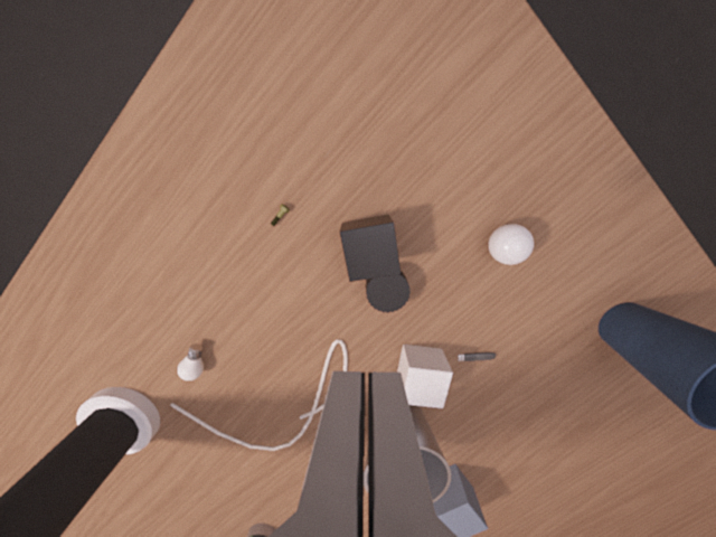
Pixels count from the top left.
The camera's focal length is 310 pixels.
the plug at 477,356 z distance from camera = 14 inches
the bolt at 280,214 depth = 12 inches
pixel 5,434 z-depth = 16 inches
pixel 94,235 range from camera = 13 inches
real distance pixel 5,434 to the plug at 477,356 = 24 inches
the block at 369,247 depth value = 11 inches
